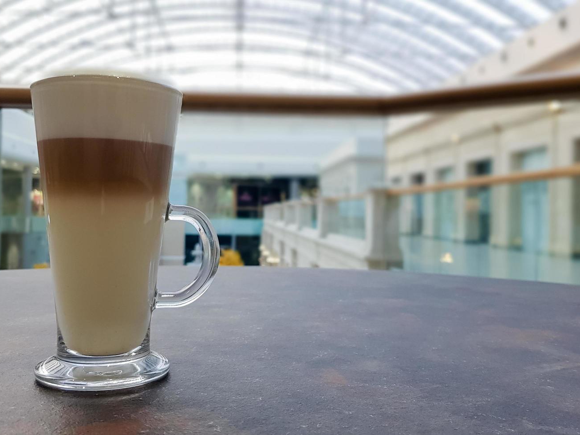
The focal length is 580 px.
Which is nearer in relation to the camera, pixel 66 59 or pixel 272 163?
pixel 272 163

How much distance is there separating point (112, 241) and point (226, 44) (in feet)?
66.5

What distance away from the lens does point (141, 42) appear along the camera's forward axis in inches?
739

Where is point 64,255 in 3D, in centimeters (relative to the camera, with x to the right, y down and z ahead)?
(-15, 2, 38)

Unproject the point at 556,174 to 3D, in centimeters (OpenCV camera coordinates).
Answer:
(139, -22, 305)

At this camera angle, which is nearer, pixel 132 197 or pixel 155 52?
pixel 132 197

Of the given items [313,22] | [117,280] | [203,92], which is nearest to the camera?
[117,280]

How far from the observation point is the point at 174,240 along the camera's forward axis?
85.9 inches

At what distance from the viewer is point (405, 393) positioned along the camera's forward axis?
32cm

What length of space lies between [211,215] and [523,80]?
5.20 ft

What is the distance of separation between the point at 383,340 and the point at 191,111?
1746 mm

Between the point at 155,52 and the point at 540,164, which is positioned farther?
the point at 155,52

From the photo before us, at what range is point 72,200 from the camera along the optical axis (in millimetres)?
373

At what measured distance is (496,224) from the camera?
140 inches

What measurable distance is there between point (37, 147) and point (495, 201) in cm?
356

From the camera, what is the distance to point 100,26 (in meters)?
17.5

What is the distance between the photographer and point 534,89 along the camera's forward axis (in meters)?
1.97

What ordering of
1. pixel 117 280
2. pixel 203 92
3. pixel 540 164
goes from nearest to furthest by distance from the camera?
1. pixel 117 280
2. pixel 203 92
3. pixel 540 164

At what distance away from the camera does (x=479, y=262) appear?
335 cm

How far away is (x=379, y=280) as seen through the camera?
800mm

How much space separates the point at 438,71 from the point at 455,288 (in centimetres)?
1958

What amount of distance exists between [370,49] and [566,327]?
19893 mm

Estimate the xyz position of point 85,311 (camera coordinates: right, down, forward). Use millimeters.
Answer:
(-132, 61, 374)
